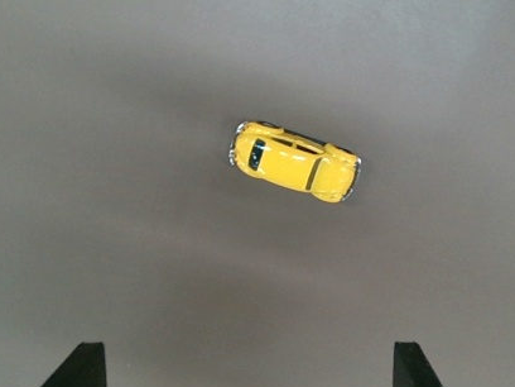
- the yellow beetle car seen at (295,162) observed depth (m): 0.397
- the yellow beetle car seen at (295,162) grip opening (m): 0.045
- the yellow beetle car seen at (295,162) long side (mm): 110
